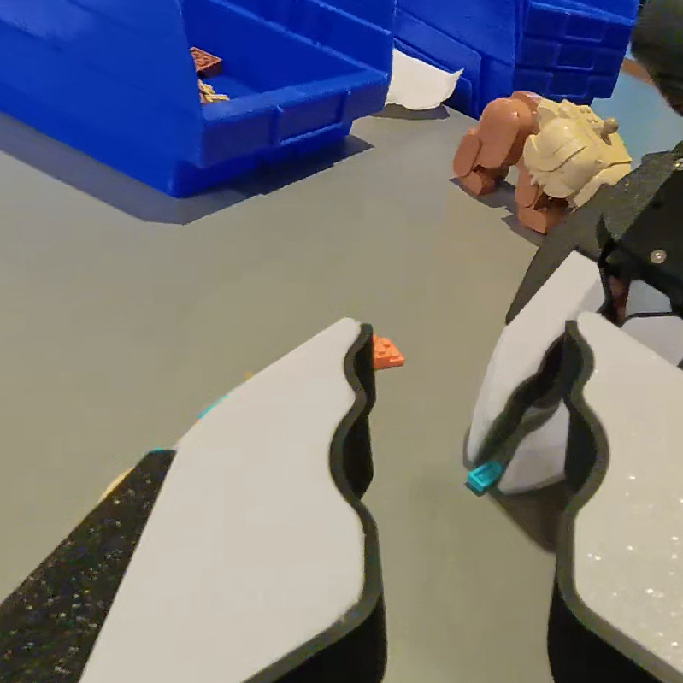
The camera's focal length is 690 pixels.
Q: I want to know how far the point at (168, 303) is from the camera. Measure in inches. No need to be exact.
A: 12 in
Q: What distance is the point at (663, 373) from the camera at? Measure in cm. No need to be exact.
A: 10 cm
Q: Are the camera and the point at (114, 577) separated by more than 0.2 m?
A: no
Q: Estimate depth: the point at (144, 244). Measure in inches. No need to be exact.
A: 14 in
